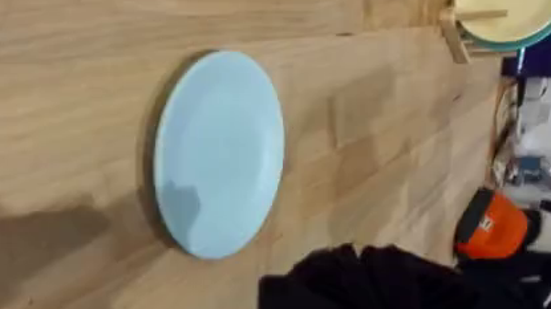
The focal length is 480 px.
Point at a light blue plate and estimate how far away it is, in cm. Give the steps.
Pixel: (219, 131)
Edges: (219, 52), (219, 257)
Apparent size = 257 − 52 = 205 px
Actual size ≈ 11.4 cm
Depth = focal length × actual size / apparent size = 480 × 11.4 / 205 = 26.7 cm
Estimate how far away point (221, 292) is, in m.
0.304
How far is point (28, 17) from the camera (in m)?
0.174
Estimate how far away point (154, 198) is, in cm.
24.2
